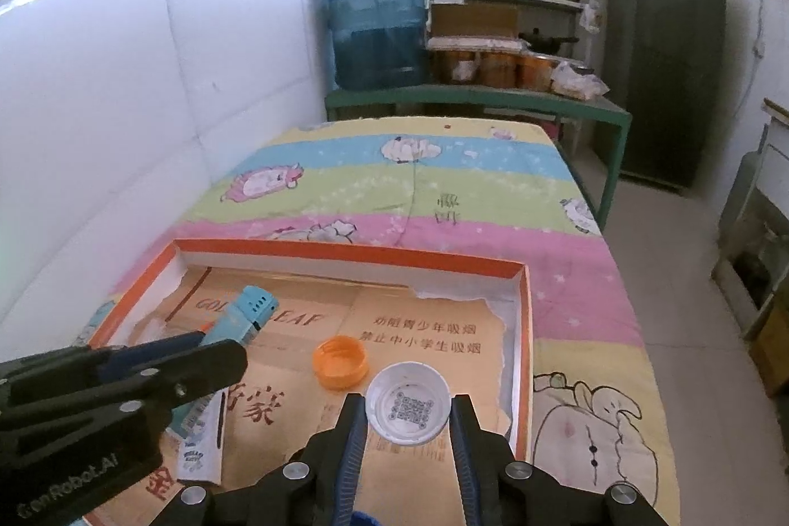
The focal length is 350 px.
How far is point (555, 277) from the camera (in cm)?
25.1
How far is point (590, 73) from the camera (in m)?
0.698
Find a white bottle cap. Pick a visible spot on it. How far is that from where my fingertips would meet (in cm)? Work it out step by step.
Where the fingertips would meet: at (413, 409), depth ≈ 12.9 cm
White bottle cap: at (409, 399), depth ≈ 12.2 cm
Forward = object depth - fingertip depth = 12.2 - 12.9 = -0.7 cm
Right of the fingertips ≈ -0.2 cm
Down from the fingertips ≈ -0.6 cm
Straight-line distance = √(forward² + right² + down²) = √((-0.7)² + (-0.2)² + (-0.6)²) = 0.9 cm
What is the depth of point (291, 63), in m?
0.583
